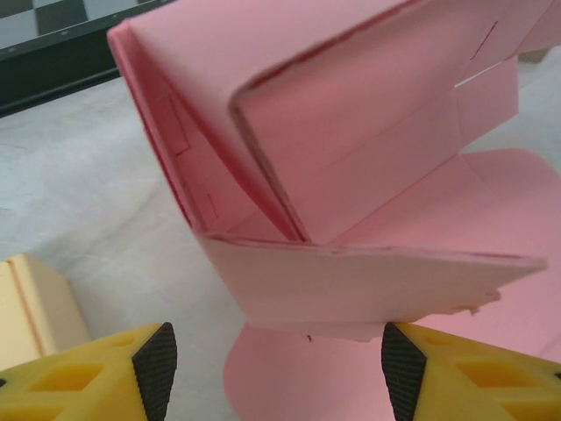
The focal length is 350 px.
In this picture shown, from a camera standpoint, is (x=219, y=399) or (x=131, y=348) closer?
(x=131, y=348)

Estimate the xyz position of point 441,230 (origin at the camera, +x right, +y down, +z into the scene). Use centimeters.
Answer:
(9.8, 1.1, 20.2)

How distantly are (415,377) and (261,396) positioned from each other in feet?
0.391

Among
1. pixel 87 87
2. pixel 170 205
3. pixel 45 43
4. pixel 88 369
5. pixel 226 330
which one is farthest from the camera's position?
pixel 87 87

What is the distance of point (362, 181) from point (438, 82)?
59 mm

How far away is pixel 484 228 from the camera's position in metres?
0.202

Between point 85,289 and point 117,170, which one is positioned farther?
point 117,170

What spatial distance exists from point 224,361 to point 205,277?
4.8 cm

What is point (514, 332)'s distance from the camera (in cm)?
17.5

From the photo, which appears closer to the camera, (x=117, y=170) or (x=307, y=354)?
(x=307, y=354)

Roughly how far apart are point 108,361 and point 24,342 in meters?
0.120

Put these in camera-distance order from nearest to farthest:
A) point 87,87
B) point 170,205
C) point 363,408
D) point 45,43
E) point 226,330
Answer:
point 363,408 → point 226,330 → point 170,205 → point 45,43 → point 87,87

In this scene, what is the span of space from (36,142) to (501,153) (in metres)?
0.338

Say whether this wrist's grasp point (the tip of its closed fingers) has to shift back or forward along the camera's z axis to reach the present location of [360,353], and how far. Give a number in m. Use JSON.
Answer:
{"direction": "forward", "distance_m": 0.084}

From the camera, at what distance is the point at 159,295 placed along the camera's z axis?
0.656 feet

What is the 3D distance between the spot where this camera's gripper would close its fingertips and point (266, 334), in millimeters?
97

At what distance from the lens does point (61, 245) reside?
0.221 meters

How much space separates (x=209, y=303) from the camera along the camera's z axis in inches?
7.70

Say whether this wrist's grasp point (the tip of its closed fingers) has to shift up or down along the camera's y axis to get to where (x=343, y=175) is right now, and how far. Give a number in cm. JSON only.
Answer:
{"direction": "up", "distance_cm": 5.3}

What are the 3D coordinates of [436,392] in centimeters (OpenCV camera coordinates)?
(3.0, 3.4, 6.4)

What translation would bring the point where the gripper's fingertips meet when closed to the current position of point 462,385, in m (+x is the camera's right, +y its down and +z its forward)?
(0.032, -0.005, -0.033)

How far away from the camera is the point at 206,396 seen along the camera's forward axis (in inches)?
6.83

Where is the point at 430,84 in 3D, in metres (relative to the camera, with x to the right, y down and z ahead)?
(0.073, -0.060, 0.161)

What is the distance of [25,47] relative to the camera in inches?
10.03

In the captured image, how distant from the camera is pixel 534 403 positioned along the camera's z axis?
0.185ft

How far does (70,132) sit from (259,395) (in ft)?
0.778

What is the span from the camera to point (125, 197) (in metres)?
0.234
